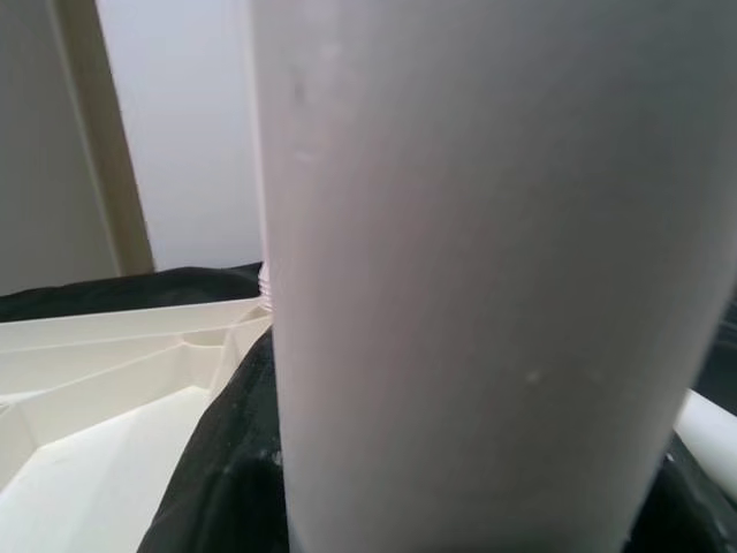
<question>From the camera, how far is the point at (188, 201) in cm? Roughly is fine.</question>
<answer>47 cm.</answer>
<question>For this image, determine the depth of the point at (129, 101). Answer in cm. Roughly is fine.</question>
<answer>45 cm.</answer>
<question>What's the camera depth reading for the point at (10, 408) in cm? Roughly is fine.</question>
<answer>27 cm.</answer>
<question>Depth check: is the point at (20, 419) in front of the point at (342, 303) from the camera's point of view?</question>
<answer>No.</answer>
